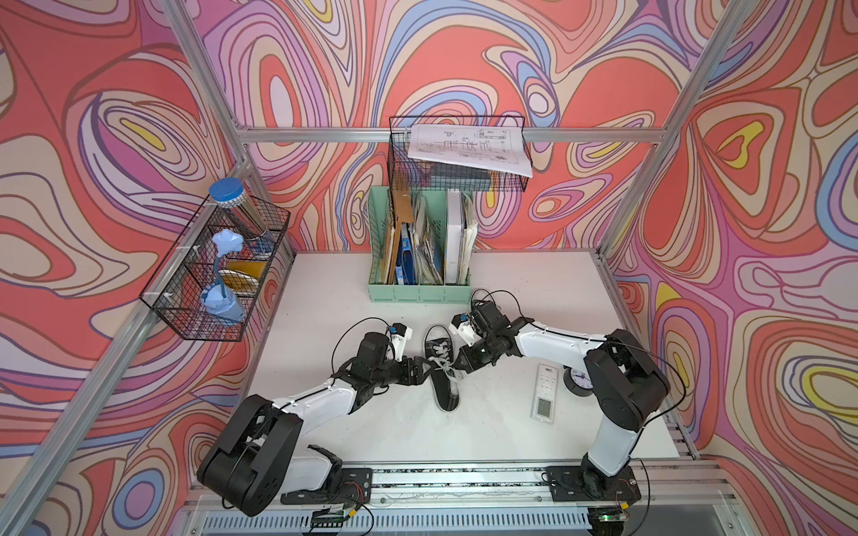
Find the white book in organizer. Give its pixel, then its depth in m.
(451, 277), 1.100 m
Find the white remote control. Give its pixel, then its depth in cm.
(543, 400), 85.8 cm
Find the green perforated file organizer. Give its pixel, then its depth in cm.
(378, 292), 104.0 cm
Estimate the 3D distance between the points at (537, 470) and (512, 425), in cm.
11.2
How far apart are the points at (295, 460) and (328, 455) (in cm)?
13.3
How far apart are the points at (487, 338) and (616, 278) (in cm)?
69.9
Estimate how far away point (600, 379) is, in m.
0.490
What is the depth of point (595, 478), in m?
0.652
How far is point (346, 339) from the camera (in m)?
0.783
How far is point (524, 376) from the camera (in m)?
0.922
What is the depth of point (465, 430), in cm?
83.2
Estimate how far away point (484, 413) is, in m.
0.860
